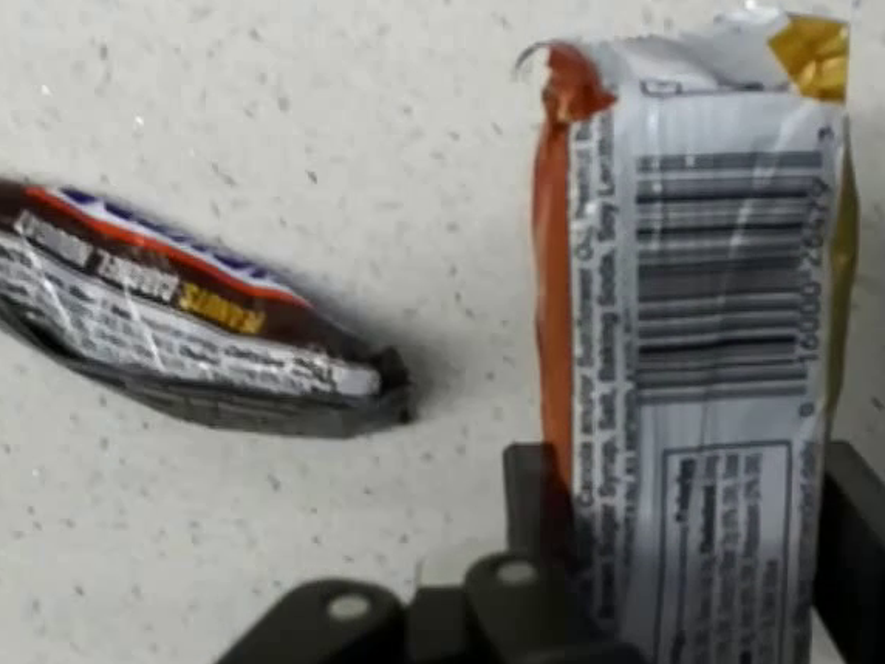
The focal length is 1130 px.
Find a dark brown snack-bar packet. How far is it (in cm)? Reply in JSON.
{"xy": [146, 304], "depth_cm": 24.4}
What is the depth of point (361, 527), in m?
0.279
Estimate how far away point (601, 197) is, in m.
0.133
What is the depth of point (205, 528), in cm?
28.6
